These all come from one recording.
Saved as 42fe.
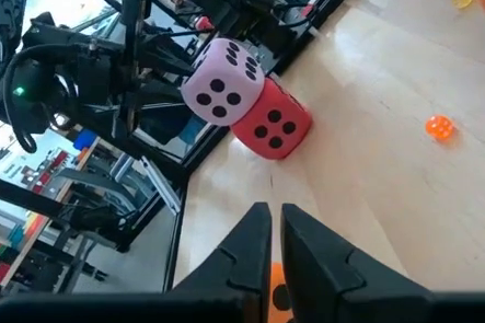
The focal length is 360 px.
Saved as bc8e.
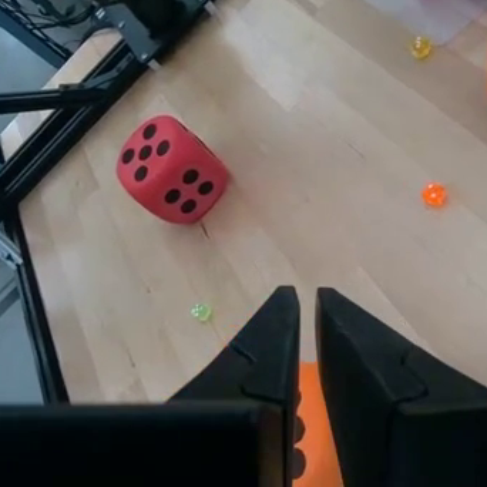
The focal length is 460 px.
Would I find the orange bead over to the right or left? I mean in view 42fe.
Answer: right
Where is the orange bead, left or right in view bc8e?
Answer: right
